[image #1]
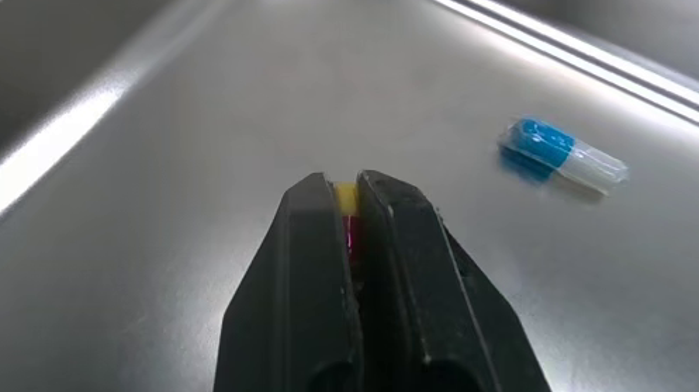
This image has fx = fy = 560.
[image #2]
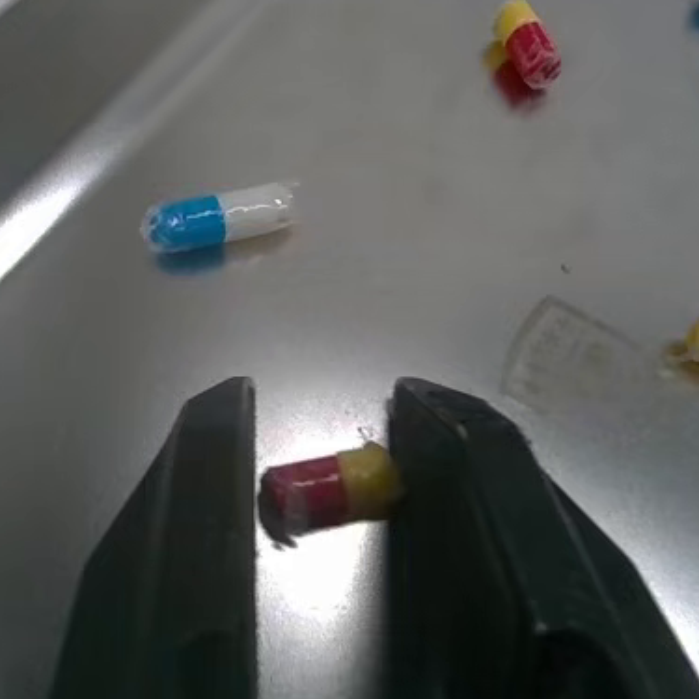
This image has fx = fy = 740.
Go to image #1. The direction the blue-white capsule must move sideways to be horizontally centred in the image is left.
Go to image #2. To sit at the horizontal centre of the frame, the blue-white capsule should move right.
